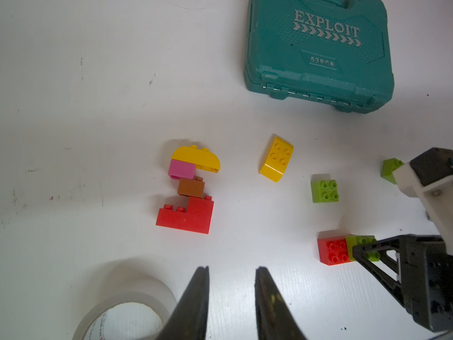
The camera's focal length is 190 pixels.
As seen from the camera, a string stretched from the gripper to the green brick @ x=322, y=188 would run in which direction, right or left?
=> Right
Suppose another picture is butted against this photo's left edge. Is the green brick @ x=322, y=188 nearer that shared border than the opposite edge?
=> No
